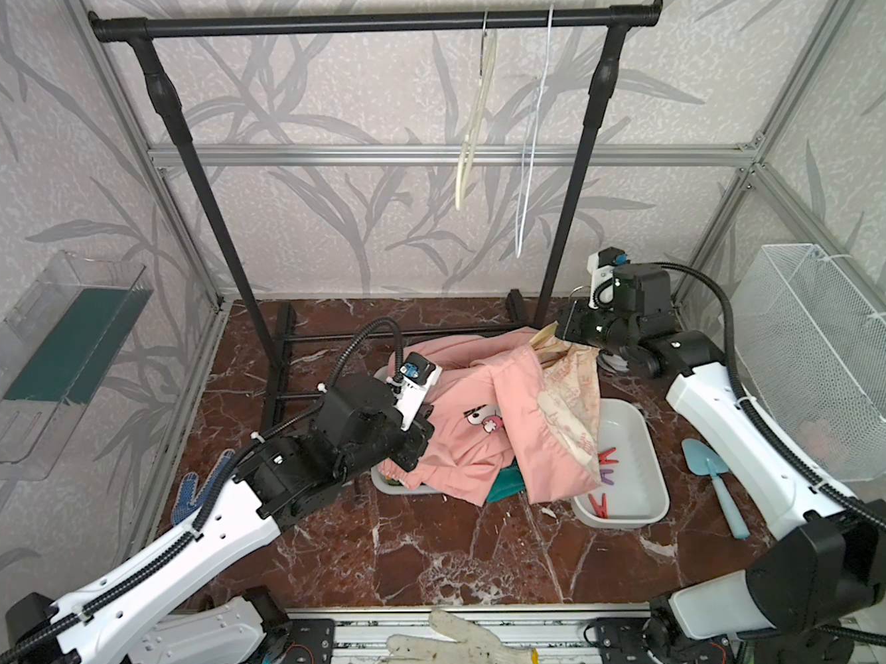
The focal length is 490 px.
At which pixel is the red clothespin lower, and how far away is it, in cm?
(599, 509), 88.2 cm
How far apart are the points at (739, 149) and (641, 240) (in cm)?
26.5
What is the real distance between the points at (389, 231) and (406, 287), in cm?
16.8
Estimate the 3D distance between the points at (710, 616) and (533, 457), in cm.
28.2
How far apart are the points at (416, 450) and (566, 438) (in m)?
0.299
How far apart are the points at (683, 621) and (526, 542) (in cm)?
27.4
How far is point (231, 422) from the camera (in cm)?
100.8
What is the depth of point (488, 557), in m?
0.838
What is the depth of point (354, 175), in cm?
101.7
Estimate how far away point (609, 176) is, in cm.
102.6
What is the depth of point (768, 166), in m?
0.958
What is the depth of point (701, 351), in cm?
55.8
